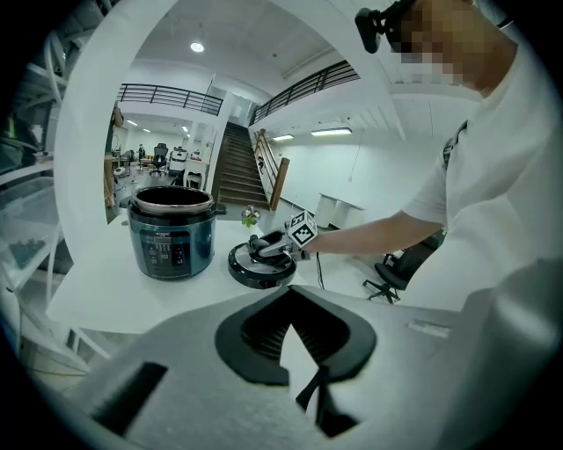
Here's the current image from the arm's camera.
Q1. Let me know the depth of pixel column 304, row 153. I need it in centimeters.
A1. Its depth is about 409 centimetres.

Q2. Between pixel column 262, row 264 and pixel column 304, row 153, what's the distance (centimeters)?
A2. Approximately 447 centimetres.

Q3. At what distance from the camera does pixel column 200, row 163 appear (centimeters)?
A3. That's 217 centimetres.

